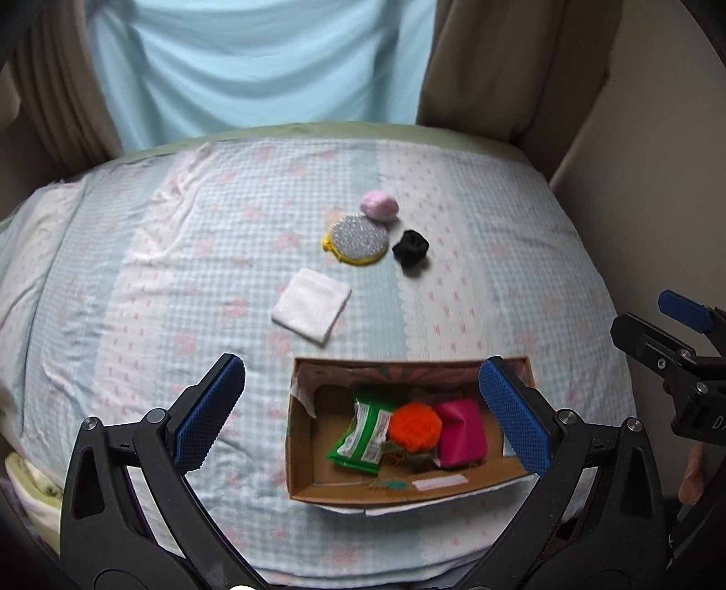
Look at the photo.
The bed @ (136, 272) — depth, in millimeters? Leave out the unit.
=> 446
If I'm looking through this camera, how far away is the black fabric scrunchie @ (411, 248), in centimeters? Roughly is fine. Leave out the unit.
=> 48
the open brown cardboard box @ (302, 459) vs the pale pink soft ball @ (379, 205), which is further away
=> pale pink soft ball
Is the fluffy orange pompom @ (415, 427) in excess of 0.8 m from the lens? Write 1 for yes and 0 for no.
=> 0
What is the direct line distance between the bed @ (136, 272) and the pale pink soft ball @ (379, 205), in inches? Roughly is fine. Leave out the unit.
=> 21
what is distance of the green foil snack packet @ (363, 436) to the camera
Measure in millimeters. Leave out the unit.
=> 320
